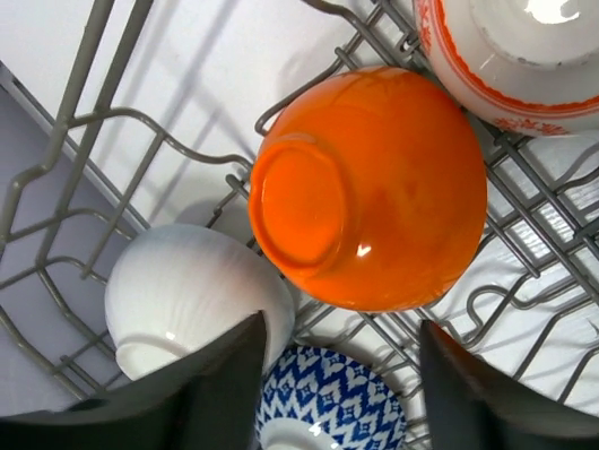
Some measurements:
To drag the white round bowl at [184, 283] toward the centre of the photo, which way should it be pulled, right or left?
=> Right
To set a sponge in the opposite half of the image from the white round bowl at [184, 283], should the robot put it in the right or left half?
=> Right
